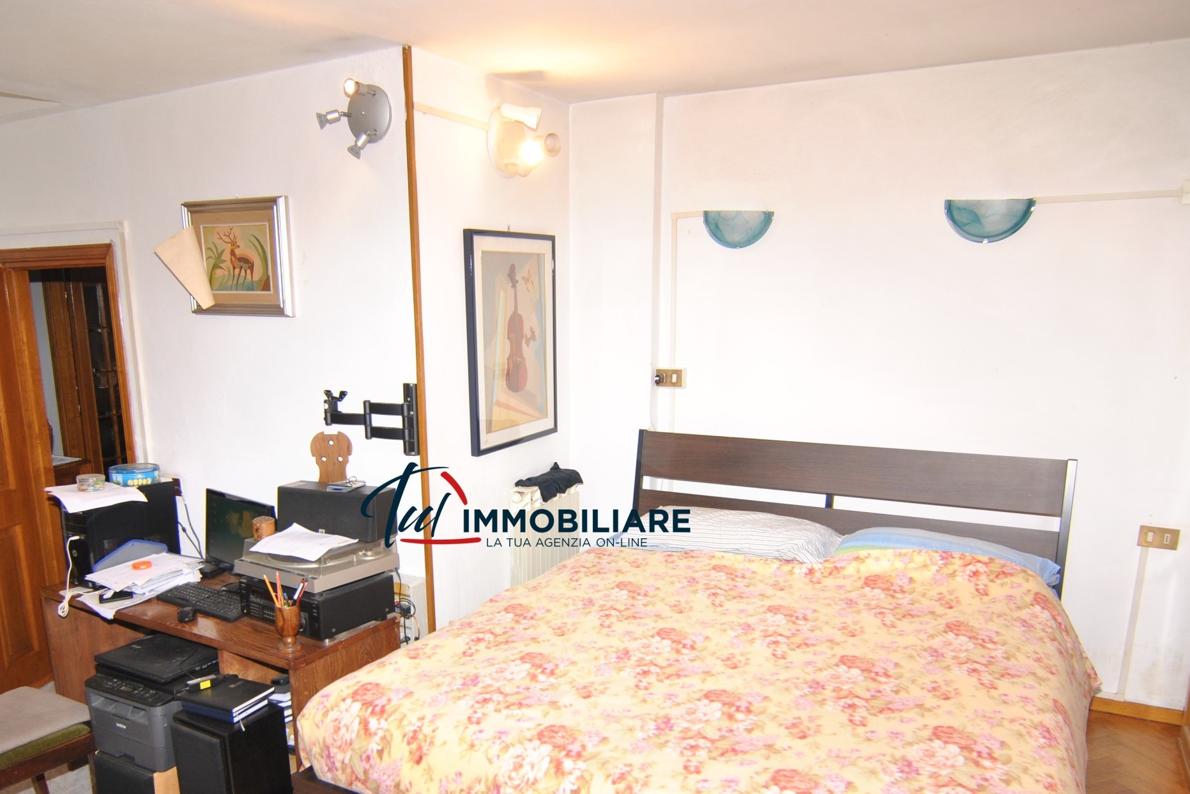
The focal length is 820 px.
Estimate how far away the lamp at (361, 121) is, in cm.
284.4
